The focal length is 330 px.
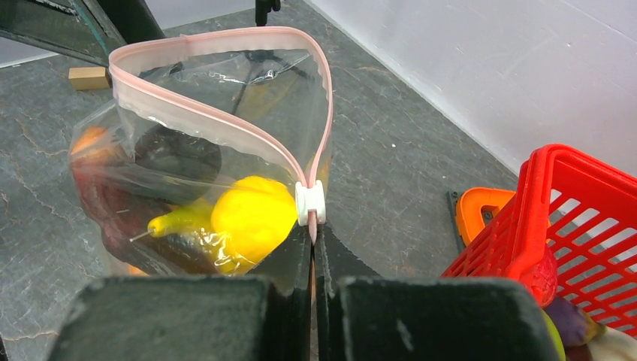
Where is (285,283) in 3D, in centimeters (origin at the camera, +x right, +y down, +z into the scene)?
(-0.7, 2.3, 7.2)

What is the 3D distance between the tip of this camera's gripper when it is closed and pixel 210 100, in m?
0.12

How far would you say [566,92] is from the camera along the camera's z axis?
48.6 centimetres

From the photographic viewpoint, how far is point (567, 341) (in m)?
0.30

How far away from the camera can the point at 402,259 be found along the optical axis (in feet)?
1.45

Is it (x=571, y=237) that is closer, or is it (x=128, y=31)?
(x=128, y=31)

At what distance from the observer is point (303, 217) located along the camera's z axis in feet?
0.39

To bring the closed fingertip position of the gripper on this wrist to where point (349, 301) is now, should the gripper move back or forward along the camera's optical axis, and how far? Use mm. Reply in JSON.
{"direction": "back", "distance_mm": 117}

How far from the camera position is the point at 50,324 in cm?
33.4

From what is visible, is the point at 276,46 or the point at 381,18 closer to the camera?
the point at 276,46

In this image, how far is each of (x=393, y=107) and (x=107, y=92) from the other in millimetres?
494

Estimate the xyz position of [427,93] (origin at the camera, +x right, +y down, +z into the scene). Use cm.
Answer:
(22.2, -17.7, 65.3)

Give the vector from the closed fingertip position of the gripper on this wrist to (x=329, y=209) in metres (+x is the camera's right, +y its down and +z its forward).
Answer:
(0.019, 0.023, 0.317)

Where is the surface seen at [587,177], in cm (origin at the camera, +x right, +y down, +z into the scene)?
(20.9, -0.3, 24.9)

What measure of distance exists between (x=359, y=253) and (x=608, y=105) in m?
0.41

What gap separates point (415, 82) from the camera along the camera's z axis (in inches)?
26.20

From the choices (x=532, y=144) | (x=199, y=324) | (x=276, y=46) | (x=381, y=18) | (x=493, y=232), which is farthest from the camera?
(x=381, y=18)

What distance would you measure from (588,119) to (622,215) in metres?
0.30

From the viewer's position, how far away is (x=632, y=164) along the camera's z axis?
1.514 ft

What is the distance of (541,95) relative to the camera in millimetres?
511

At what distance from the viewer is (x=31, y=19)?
0.574 feet

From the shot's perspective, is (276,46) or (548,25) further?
(548,25)

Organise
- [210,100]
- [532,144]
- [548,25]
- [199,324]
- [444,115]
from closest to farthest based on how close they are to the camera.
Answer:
[199,324], [210,100], [548,25], [532,144], [444,115]

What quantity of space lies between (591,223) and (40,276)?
1.805 feet

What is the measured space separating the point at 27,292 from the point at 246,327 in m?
0.45

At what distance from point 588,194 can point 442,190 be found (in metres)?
0.27

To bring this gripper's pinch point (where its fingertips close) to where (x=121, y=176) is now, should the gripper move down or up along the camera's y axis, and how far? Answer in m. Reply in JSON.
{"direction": "up", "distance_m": 0.020}
